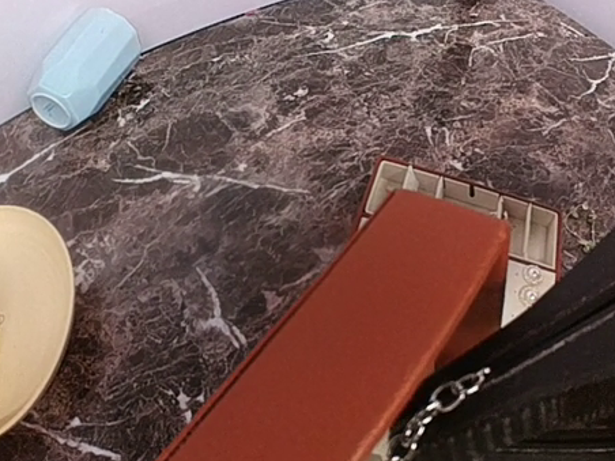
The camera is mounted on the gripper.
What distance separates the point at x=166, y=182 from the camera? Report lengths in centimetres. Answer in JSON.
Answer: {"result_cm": 37.9}
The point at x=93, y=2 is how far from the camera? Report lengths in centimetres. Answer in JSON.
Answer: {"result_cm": 43.0}
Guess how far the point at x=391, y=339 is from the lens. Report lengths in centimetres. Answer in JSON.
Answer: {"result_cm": 7.7}
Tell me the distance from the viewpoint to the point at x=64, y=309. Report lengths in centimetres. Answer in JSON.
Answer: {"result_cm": 29.2}
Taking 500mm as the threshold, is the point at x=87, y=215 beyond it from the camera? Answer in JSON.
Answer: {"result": false}
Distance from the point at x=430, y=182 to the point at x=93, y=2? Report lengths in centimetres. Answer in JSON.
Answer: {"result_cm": 39.8}
